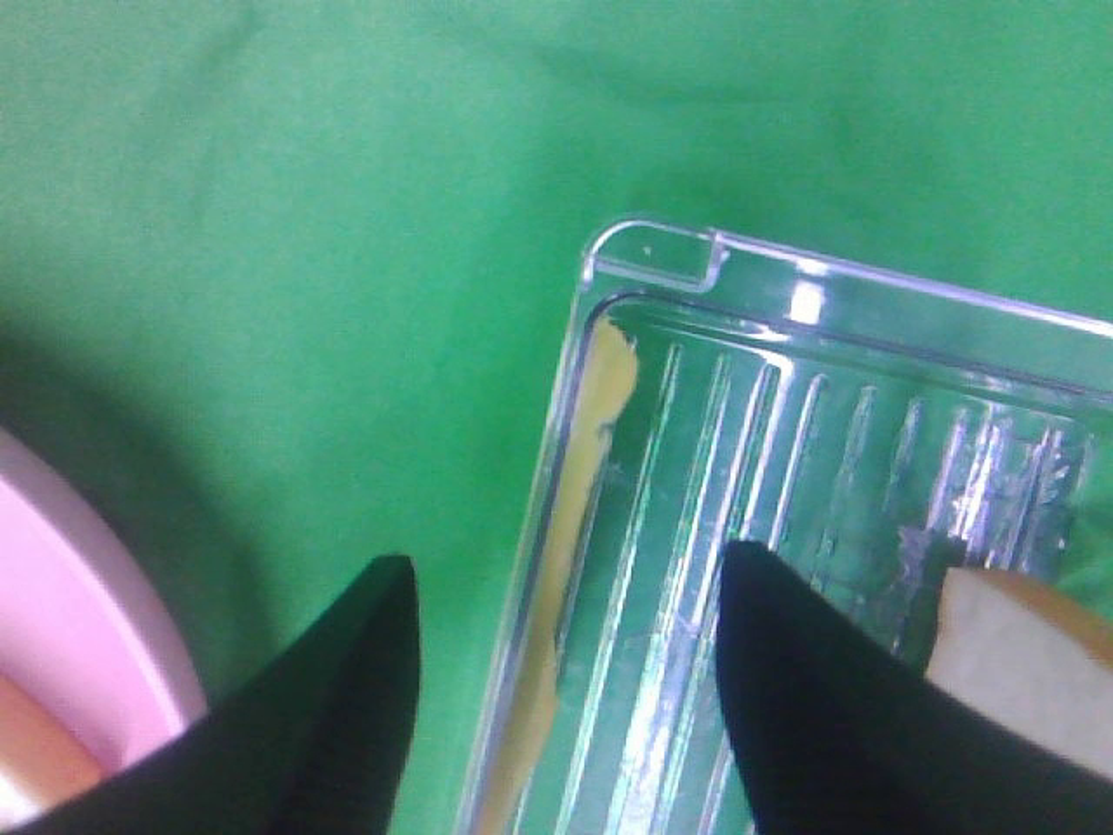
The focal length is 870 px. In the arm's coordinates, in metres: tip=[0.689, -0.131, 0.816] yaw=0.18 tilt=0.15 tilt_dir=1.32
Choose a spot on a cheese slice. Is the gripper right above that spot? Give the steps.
Cheese slice: at (47, 766)
Going straight down, the gripper lands at: (528, 455)
Offset right in the image ~ -0.095 m
Offset up in the image ~ -0.055 m
Image right, in the arm's axes = (cos(yaw), sin(yaw)) = (cos(0.18), sin(0.18)) = (0.984, 0.179)
Image up, in the arm's axes = (-sin(yaw), cos(yaw)) = (-0.179, 0.984)
Move = offset right * image right + offset up * image up = -0.095 * (0.984, 0.179) + (-0.055) * (-0.179, 0.984) = (-0.084, -0.071) m
New position = tip + move = (0.689, -0.131) + (-0.084, -0.071) = (0.605, -0.202) m
Distance to move = sqrt((-0.084)**2 + (-0.071)**2) = 0.110 m
Lined up (within 0.02 m)? 0.110 >= 0.02, so no
